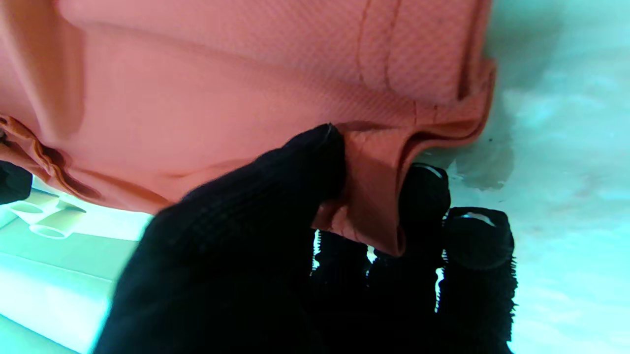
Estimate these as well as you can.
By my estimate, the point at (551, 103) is 0.075m from the camera.
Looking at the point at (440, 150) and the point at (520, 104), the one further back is the point at (440, 150).
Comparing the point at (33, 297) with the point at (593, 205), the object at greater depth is the point at (33, 297).
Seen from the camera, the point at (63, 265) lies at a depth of 0.401m.
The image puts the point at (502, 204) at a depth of 0.109m.
